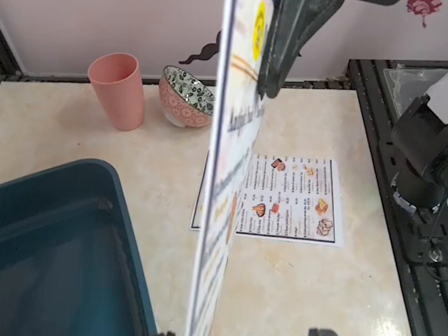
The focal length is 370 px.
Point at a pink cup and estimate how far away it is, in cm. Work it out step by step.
Position in the image: (126, 85)
Edges: (97, 96), (142, 87)
Size in the image = sqrt((142 - 97)**2 + (96 - 87)**2) = 46 px
Physical size ~ 7.2 cm
Depth = focal length * physical size / size in the image = 370 * 7.2 / 46 = 57.9 cm
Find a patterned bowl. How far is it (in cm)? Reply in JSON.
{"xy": [191, 110], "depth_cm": 57.8}
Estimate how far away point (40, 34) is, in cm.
76.2
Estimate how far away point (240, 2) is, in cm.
7.0
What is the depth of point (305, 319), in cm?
42.8
